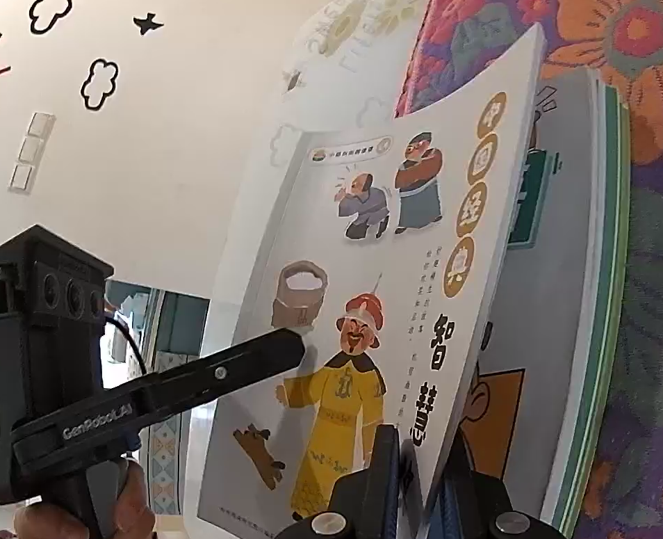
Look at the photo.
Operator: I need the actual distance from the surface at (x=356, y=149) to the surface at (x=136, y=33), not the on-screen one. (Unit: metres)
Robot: 1.448
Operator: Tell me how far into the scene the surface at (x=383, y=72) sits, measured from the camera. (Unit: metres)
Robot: 0.331
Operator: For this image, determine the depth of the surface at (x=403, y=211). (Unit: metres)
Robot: 0.176
